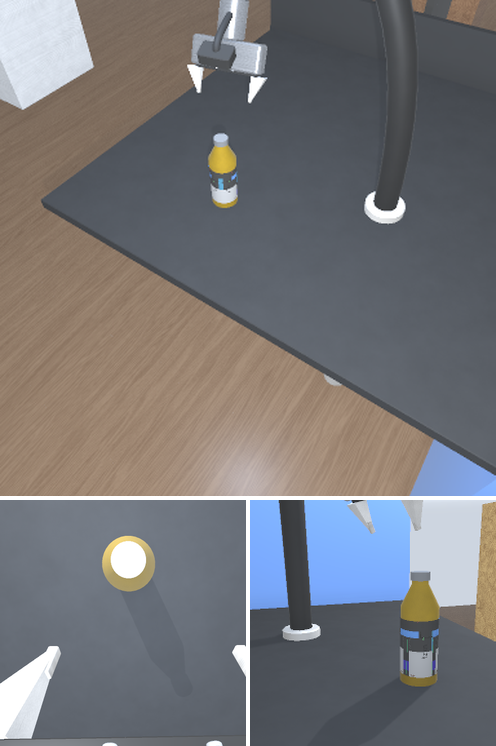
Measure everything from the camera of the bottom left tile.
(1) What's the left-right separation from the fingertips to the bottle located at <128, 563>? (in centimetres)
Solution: 1.2 cm to the left.
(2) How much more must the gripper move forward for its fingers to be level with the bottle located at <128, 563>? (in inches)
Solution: It's 3.0 in.
